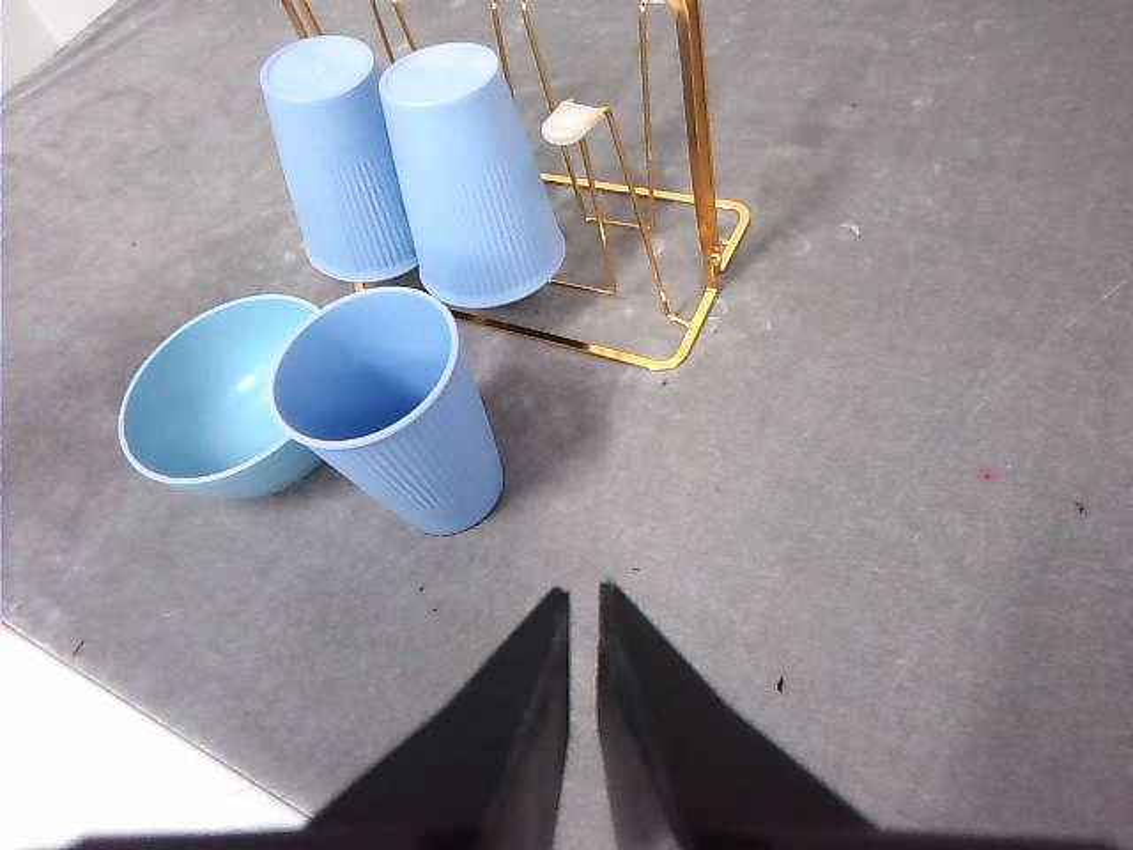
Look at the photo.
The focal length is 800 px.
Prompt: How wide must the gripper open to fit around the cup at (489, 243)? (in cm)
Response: 6.6

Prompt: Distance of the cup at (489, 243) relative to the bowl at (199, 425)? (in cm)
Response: 19.9

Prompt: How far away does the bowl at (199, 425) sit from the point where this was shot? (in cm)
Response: 45.1

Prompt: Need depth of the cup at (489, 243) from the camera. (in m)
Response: 0.400

